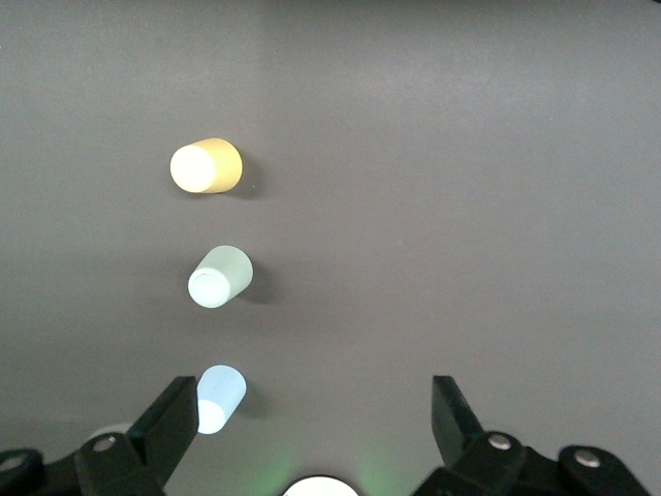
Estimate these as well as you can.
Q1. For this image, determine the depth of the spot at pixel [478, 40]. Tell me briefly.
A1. Roughly 50.9 centimeters.

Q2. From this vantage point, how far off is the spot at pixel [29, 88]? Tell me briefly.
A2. The camera is 54.9 centimeters from the spot at pixel [29, 88].

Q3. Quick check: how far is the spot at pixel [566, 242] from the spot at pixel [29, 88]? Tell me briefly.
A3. About 78.7 centimeters, straight-line.

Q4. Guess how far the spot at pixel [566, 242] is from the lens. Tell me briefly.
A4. It's 57.2 centimeters away.

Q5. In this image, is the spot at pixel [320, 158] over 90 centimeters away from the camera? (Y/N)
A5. N.

